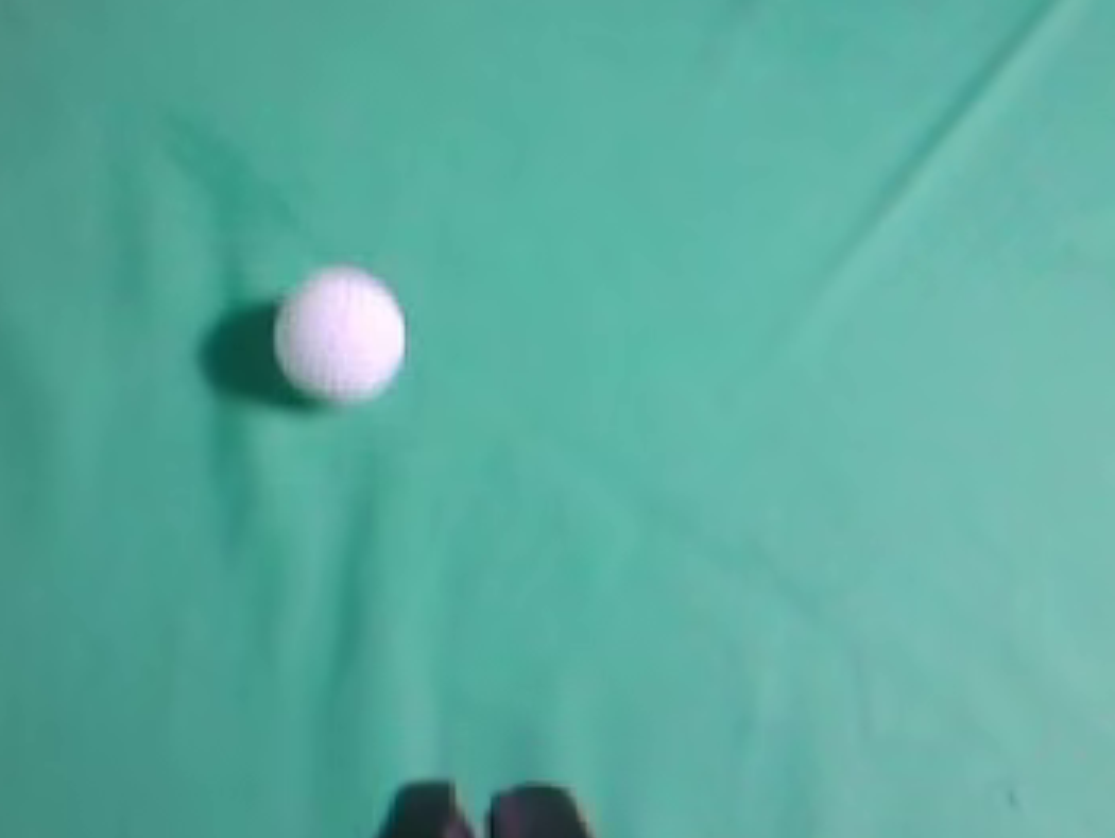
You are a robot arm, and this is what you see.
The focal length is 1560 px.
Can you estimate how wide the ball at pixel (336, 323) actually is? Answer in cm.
3.9 cm or so.

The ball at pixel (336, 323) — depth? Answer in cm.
The depth is 47.3 cm.

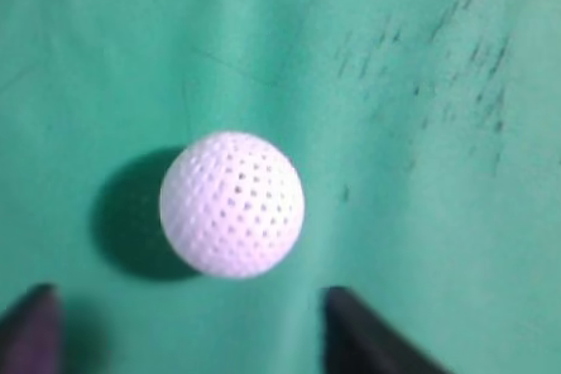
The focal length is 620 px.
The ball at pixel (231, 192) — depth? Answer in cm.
The depth is 15.3 cm.

